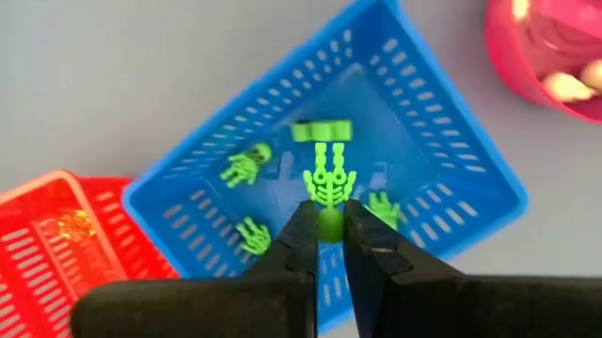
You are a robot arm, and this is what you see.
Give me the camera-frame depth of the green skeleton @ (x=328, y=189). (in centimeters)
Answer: 10.4 cm.
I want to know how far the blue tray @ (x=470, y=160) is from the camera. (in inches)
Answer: 5.5 in.
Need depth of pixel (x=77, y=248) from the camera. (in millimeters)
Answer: 219 mm.
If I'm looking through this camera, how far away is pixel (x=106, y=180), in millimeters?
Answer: 176 mm.
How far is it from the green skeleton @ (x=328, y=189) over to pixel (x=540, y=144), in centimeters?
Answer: 15.0 cm.
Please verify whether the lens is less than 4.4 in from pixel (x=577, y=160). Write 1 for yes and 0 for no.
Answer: 0
